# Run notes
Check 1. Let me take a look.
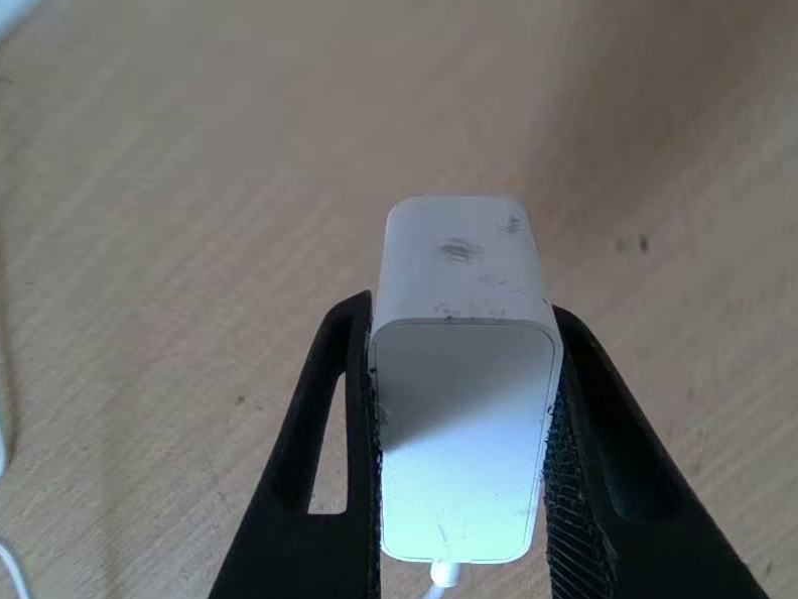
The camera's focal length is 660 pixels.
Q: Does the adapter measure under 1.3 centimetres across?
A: No.
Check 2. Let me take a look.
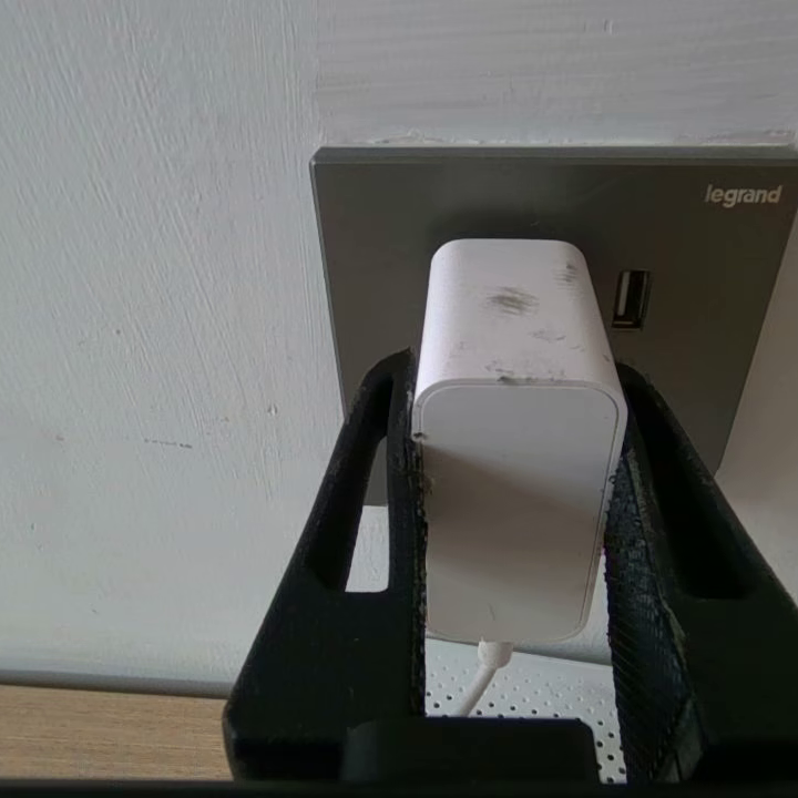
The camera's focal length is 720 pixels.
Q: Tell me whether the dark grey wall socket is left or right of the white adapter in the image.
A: right
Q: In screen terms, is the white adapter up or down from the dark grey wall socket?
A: down
